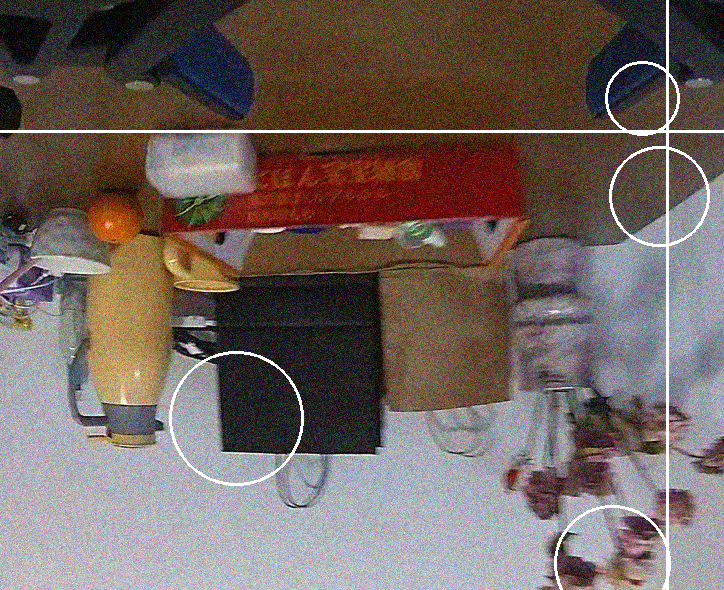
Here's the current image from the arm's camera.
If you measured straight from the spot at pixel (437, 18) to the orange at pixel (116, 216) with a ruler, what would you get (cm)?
41.2
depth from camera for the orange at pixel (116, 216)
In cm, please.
52.5
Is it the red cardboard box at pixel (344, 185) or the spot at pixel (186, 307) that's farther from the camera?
spot at pixel (186, 307)
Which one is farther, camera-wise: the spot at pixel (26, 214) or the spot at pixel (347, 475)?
spot at pixel (347, 475)
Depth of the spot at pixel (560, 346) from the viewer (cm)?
75.2
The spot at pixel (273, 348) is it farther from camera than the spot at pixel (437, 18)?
Yes.
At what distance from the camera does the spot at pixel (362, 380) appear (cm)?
79.3
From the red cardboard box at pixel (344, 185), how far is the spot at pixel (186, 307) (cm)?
48.0
